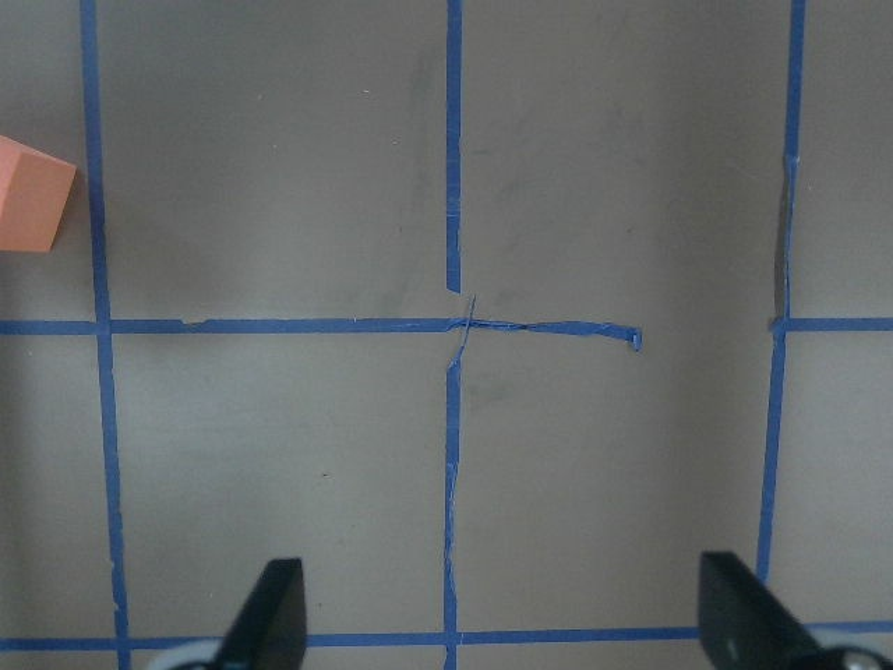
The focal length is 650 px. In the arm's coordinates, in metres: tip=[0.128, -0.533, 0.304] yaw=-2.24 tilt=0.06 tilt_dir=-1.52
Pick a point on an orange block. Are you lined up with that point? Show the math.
Orange block: at (35, 180)
Spot straight below the gripper: (450, 393)
Gap right in the picture ≈ -0.252 m
Gap up in the picture ≈ 0.146 m
Picture right, in the arm's axes = (cos(yaw), sin(yaw)) = (cos(-2.24), sin(-2.24)) = (-0.620, -0.784)
Picture up, in the arm's axes = (-sin(yaw), cos(yaw)) = (0.784, -0.620)
Move = gap right × picture right + gap up × picture up = -0.252 × (-0.620, -0.784) + 0.146 × (0.784, -0.620) = (0.271, 0.107) m
Goal = tip + move = (0.128, -0.533) + (0.271, 0.107) = (0.399, -0.426) m
Distance to move = √(0.271² + 0.107²) = 0.291 m
Lined up (within 0.02 m)? 0.291 ≥ 0.02, so no
